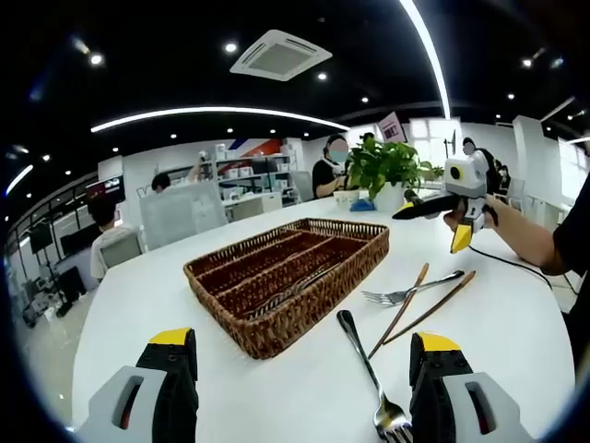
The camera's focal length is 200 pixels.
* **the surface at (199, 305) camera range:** 0.27 metres
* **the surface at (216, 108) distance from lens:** 2.71 metres
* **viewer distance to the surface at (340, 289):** 0.25 metres
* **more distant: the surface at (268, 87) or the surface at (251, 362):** the surface at (268, 87)
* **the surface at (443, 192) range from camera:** 0.29 metres
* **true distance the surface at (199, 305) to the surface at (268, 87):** 3.82 metres
